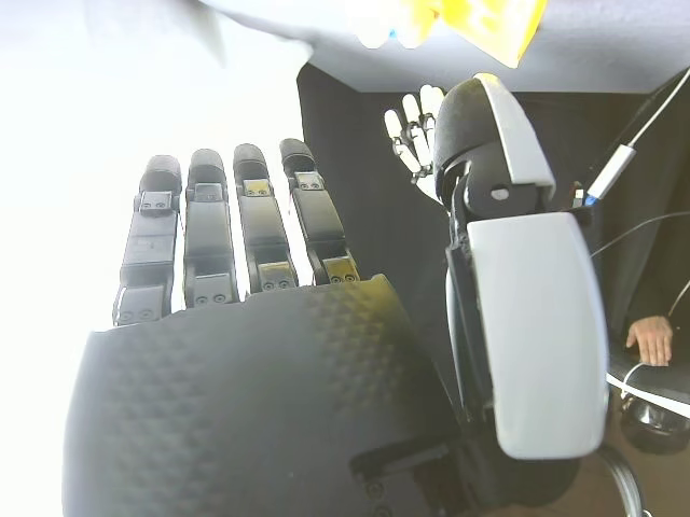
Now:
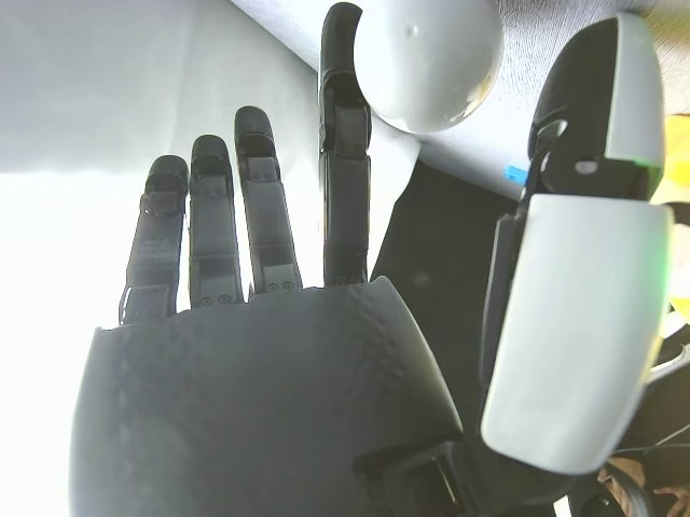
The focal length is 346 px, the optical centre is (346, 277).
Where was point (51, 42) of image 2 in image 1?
out of view
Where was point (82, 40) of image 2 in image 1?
out of view
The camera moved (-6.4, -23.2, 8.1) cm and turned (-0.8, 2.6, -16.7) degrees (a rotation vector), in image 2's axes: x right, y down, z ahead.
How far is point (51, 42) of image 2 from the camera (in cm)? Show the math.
Match in image 1: out of view, so can't triangulate
Estimated depth ≈ 16.8 cm
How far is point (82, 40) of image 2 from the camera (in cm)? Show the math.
Match in image 1: out of view, so can't triangulate
Estimated depth ≈ 17.9 cm
